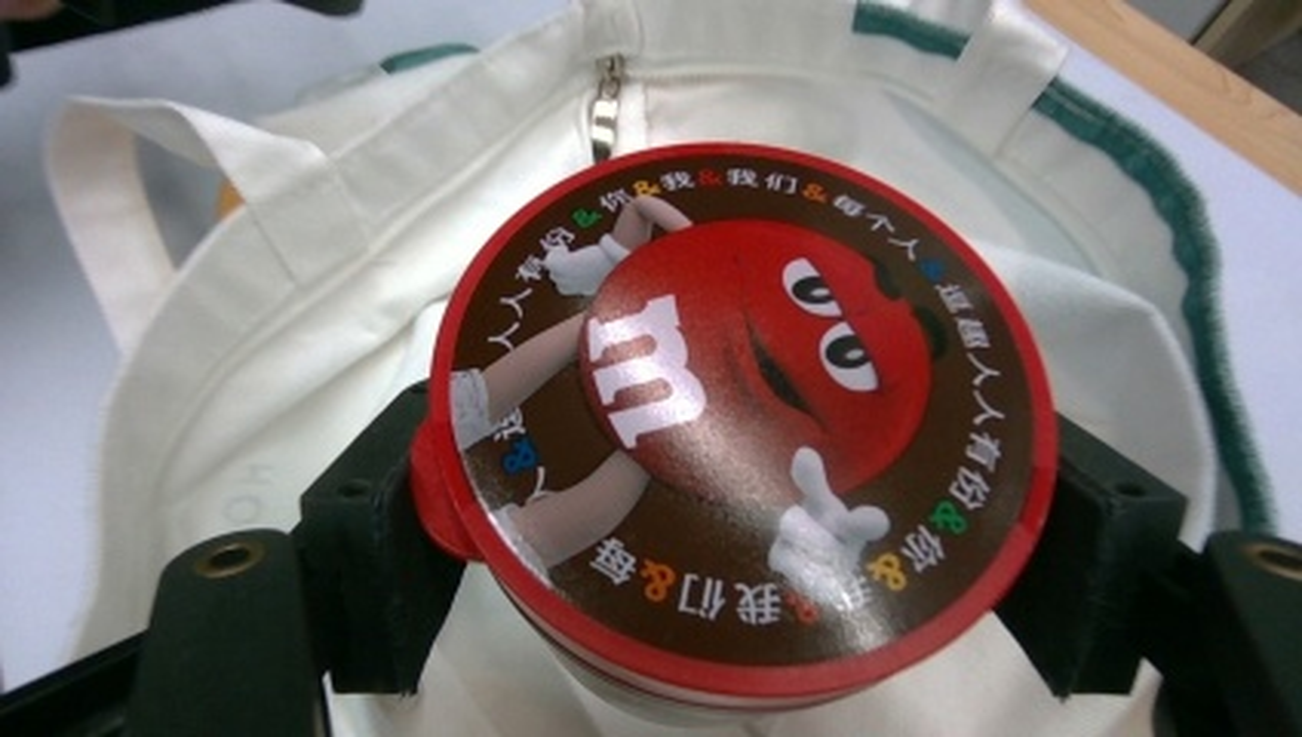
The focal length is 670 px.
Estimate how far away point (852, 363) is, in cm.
7.8
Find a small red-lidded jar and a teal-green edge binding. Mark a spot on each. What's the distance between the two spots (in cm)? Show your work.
Small red-lidded jar: pixel (735, 452), depth ~ 7.1 cm
Teal-green edge binding: pixel (1082, 115), depth ~ 17.0 cm
Offset in the image plane ~ 12.6 cm
Depth offset = 17.0 - 7.1 = 9.9 cm
Distance = sqrt(offset in the image plane**2 + depth offset**2) = sqrt(12.6**2 + 9.9**2) = 16.0 cm
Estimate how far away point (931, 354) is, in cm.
7.8
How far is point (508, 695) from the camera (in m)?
0.176
